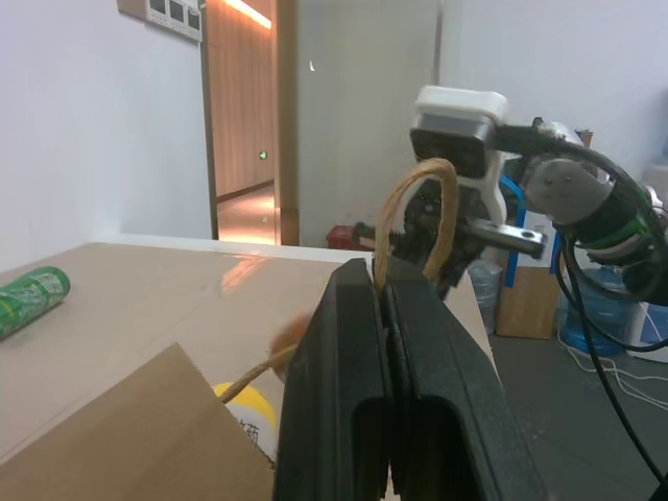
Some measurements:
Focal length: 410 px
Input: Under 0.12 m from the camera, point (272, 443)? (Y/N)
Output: N.
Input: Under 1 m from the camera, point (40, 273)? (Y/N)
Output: Y.
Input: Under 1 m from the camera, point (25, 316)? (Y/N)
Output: Y.
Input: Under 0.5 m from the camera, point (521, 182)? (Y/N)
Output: Y.
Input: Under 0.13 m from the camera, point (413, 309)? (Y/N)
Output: Y.
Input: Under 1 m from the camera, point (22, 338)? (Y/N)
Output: Y.
